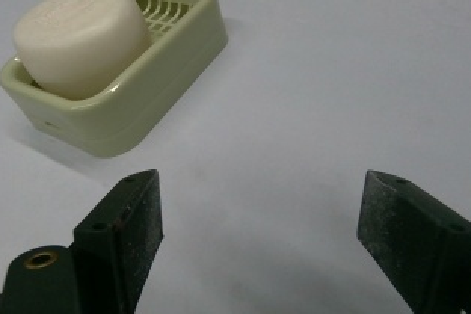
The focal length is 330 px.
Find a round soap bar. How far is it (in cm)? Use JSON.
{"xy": [82, 38], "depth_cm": 15.1}
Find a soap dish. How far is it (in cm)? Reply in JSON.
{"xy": [103, 123], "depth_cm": 15.7}
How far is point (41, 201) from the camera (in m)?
0.166
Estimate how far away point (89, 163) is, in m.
0.175
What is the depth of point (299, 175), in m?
0.150
